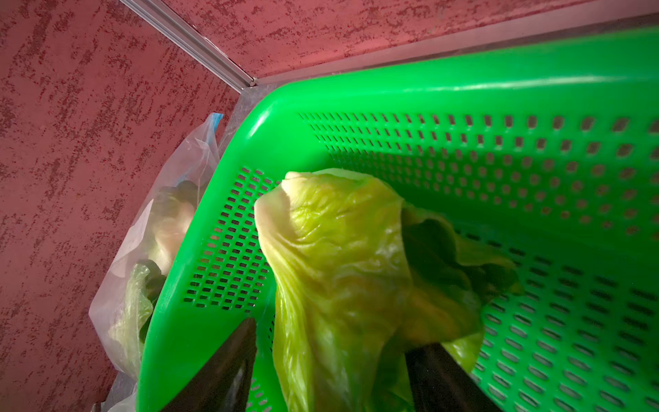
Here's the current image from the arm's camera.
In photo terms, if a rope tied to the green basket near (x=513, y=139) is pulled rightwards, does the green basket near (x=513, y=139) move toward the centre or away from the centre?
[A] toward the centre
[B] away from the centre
B

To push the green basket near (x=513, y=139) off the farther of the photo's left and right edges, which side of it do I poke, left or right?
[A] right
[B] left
A

